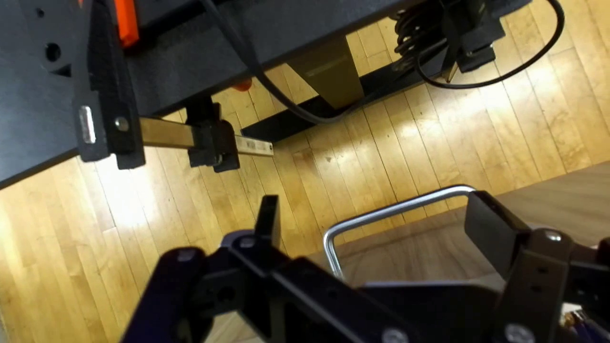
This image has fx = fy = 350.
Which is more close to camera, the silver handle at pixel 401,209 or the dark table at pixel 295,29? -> the dark table
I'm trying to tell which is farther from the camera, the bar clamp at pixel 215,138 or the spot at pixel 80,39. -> the bar clamp at pixel 215,138
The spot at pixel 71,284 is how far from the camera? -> roughly 119.1 centimeters
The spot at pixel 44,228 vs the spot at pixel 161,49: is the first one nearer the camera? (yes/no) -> no
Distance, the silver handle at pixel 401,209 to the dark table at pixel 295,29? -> roughly 12.9 centimeters
